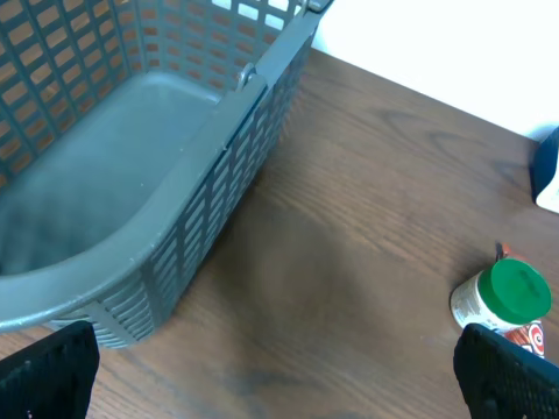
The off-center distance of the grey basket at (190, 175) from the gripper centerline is 3.7 cm left.
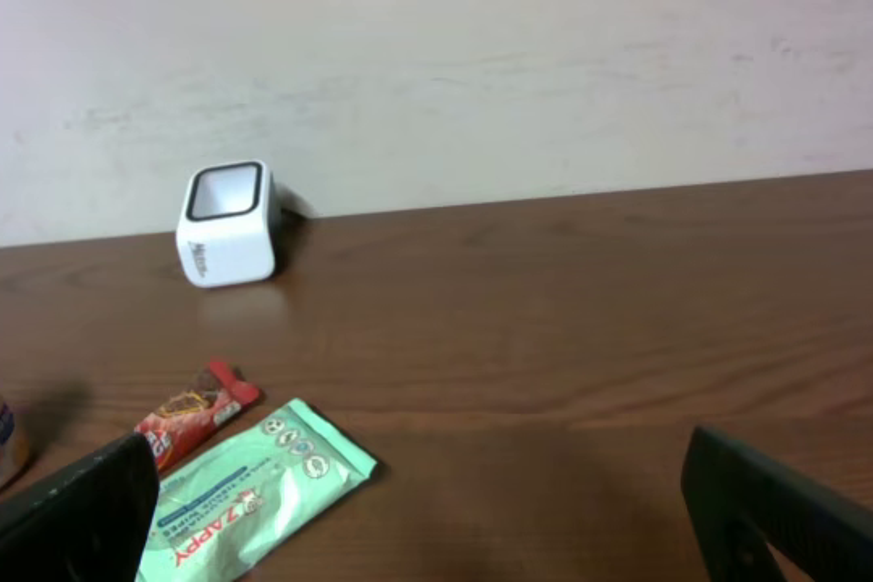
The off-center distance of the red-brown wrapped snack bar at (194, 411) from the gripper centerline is 14.0 cm left.
